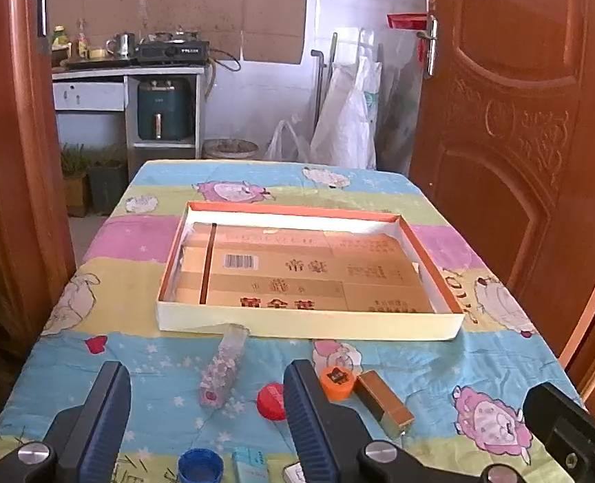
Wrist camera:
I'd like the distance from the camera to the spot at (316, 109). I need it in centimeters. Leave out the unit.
228.6
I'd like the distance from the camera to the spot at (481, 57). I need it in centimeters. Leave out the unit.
92.1
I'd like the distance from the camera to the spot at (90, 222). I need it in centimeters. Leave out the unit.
185.6
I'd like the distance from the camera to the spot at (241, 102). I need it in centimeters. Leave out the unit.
225.2
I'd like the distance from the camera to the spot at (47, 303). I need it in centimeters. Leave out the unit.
37.2
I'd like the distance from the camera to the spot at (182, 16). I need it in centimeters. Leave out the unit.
200.0
